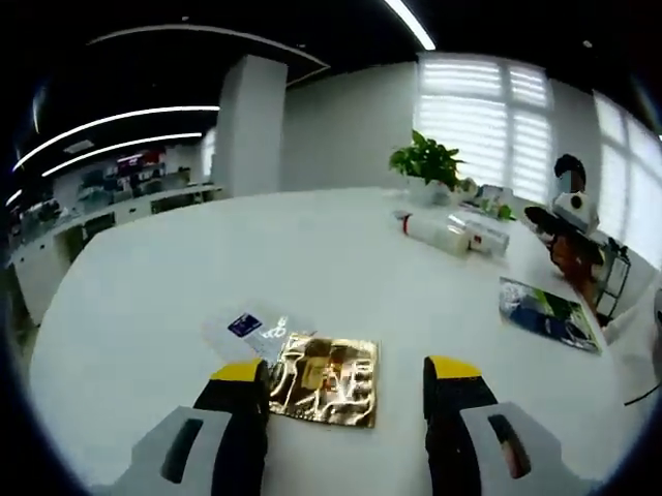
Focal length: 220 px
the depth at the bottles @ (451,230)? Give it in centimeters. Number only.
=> 33.3
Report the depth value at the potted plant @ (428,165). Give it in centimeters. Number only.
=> 91.7
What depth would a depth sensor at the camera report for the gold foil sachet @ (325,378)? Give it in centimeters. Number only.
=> 11.5
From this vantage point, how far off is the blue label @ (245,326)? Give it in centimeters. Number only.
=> 15.3
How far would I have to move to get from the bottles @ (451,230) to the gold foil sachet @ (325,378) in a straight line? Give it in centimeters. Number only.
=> 31.4
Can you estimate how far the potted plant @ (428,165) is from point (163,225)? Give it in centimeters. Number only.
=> 106.4
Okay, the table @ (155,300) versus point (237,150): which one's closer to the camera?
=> table @ (155,300)
